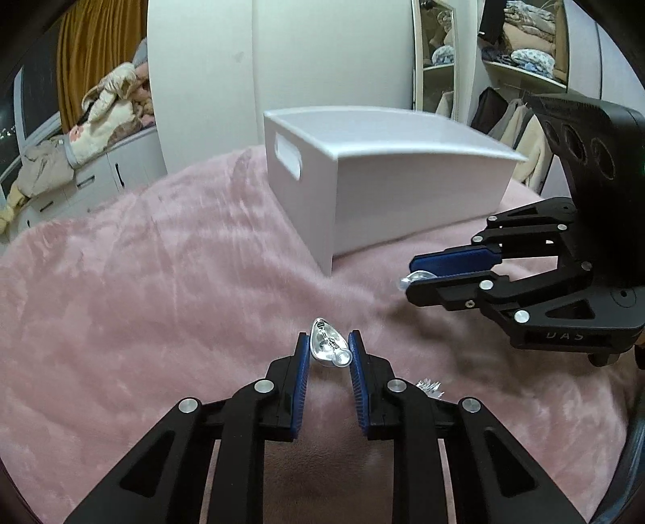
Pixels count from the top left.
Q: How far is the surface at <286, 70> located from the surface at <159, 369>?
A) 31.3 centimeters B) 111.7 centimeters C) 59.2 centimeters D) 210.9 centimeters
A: B
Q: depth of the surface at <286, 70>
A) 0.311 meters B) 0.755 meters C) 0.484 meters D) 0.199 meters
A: B
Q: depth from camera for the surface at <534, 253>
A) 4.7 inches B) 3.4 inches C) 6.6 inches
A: A
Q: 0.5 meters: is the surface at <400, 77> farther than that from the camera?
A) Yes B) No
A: A
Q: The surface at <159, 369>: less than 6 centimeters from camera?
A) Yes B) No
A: B
